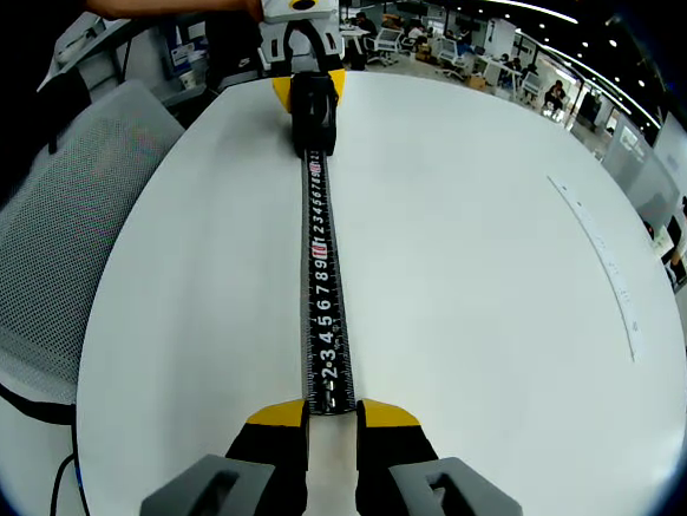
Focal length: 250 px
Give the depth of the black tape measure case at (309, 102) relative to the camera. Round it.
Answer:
21 centimeters
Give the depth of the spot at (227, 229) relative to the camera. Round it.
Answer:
19 centimeters
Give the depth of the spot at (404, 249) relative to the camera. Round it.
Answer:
18 centimeters
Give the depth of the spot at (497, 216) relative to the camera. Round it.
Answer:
21 centimeters
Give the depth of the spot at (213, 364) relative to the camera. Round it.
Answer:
13 centimeters
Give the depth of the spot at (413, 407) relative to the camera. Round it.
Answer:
12 centimeters
